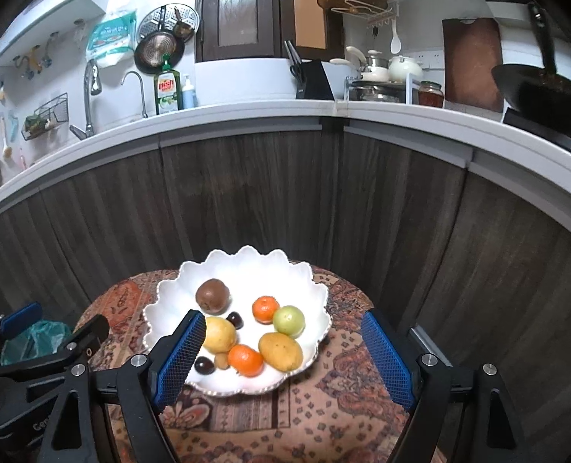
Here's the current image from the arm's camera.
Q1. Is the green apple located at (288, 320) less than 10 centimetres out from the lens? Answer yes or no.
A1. no

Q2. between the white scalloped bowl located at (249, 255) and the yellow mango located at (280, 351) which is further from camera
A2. white scalloped bowl

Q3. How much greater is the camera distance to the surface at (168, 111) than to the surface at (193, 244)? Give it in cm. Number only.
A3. 17.1

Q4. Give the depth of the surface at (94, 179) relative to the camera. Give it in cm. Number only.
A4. 42.7

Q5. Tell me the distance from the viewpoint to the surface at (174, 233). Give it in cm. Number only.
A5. 57.0

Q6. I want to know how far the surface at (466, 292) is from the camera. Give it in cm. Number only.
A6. 27.4

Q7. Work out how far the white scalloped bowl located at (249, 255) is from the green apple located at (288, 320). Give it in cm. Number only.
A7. 16.5

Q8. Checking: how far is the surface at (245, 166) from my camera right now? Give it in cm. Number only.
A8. 54.9

